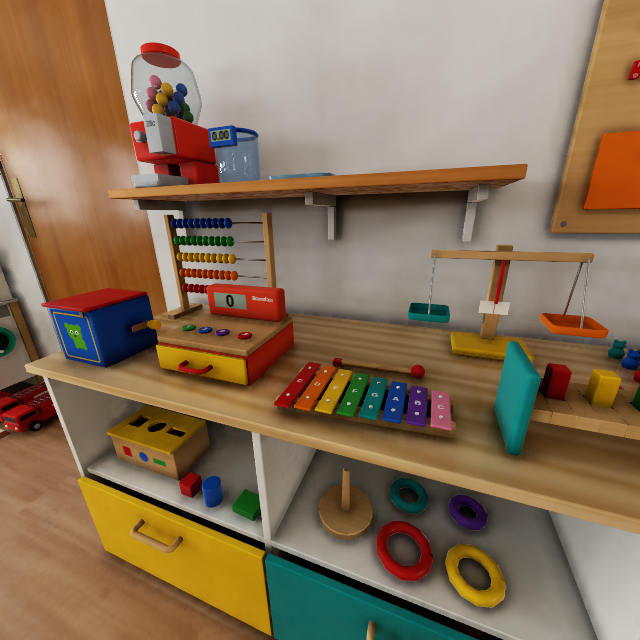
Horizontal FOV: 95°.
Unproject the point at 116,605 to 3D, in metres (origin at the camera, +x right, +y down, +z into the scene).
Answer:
(-0.530, 0.744, 0.763)

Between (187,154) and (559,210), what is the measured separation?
0.896 meters

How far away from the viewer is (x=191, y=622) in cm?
72.9

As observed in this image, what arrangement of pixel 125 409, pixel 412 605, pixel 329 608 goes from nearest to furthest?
pixel 329 608, pixel 412 605, pixel 125 409

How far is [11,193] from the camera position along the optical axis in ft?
4.314

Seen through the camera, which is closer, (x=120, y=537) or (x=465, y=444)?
(x=465, y=444)

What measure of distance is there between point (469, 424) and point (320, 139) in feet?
2.506

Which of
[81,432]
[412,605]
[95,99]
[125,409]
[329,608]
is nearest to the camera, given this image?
[329,608]

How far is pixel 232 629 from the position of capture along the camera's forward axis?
715 mm

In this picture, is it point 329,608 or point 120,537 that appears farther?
point 120,537

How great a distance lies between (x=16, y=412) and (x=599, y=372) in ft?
6.765

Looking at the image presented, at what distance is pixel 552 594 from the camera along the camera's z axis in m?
0.514

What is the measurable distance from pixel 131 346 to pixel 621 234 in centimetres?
113.3

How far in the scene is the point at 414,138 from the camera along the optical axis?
714 mm

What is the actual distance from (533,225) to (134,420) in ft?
3.778

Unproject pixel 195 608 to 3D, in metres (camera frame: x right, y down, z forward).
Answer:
(-0.321, 0.743, 0.755)

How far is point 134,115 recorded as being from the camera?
95.9cm

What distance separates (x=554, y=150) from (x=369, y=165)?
0.402 meters

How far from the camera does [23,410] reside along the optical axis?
4.525ft

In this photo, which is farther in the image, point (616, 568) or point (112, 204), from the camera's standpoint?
point (112, 204)

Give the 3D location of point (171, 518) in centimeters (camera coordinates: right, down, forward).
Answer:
(-34.0, 45.5, 67.1)

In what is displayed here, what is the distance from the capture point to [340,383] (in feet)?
1.711

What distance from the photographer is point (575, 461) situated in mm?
384
